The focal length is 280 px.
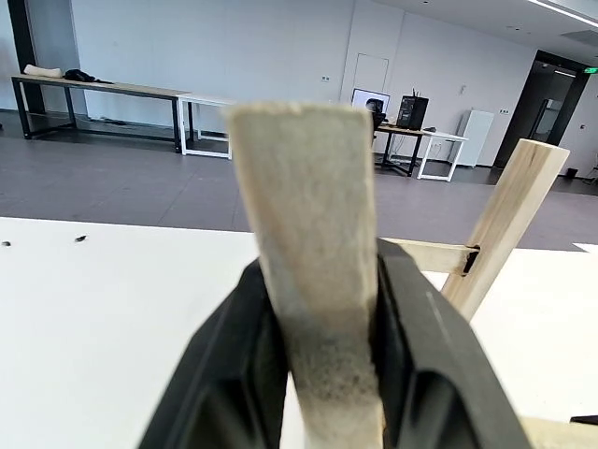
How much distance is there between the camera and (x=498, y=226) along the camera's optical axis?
20.8cm

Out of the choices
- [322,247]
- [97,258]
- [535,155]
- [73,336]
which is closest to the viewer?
[322,247]

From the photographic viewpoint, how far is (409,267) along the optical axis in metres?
0.067

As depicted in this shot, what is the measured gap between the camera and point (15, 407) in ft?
0.706

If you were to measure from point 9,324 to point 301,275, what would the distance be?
37.5cm

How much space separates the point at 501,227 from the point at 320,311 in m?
0.200

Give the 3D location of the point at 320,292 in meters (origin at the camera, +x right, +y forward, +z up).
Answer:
(0.003, 0.062, -0.012)

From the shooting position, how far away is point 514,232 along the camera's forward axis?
0.203 meters

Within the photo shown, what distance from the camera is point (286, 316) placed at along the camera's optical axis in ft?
0.210

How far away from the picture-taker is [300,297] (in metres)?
0.062

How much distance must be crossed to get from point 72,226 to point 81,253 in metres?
0.081

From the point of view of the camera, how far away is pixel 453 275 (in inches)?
9.36

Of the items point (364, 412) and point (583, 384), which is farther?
point (583, 384)

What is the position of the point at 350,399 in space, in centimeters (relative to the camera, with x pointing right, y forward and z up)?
(1.2, 7.4, -4.2)

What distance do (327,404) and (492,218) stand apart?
20.0 centimetres

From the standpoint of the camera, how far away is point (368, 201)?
0.189 feet

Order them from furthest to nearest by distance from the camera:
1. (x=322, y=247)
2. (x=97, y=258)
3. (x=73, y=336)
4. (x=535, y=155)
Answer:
1. (x=97, y=258)
2. (x=73, y=336)
3. (x=535, y=155)
4. (x=322, y=247)

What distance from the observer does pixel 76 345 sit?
0.270m

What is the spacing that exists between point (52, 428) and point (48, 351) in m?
0.081

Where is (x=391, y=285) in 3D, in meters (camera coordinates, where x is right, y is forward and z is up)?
(0.019, 0.062, -0.010)

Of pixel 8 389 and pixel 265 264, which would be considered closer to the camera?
pixel 265 264

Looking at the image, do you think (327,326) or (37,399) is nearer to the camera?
(327,326)

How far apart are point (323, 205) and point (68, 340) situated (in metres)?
0.337
